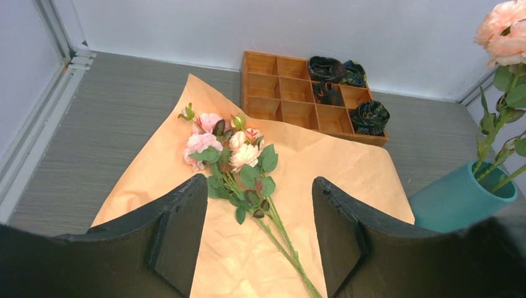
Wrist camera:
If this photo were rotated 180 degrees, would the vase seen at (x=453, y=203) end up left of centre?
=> Yes.
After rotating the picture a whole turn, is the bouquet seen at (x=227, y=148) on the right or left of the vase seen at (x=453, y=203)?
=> Left.
